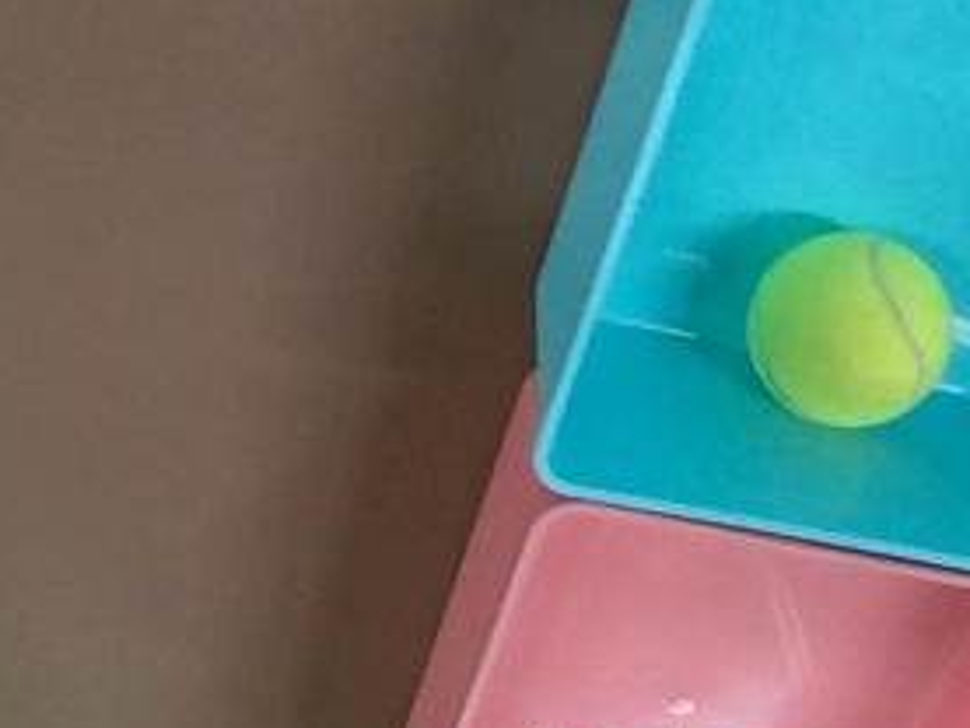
A gripper closing on the tennis ball @ (849,330) needs an opening of about 0.068 m.
The distance from the camera to the tennis ball @ (849,330) is 0.441 m.
